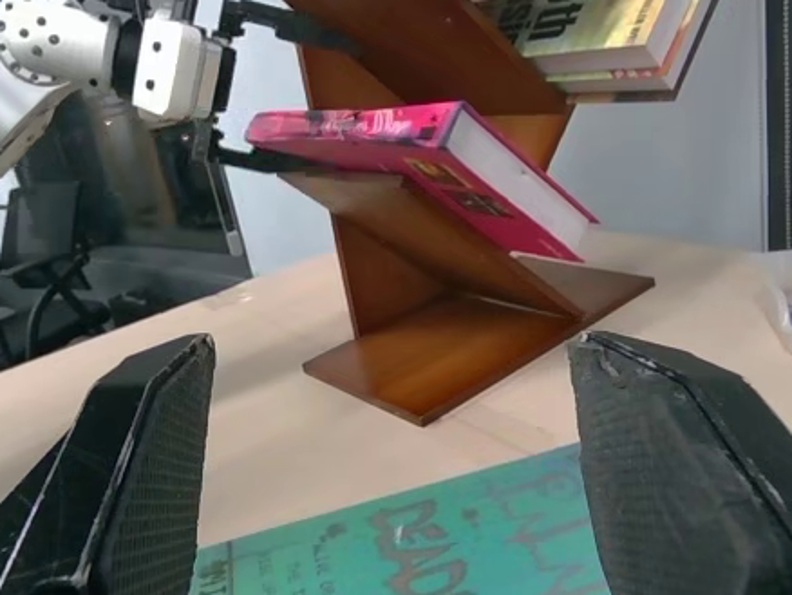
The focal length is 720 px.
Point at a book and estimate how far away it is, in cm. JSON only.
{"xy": [436, 145], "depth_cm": 38.9}
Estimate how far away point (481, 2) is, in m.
0.546
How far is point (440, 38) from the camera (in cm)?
51.6
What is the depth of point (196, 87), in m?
0.385
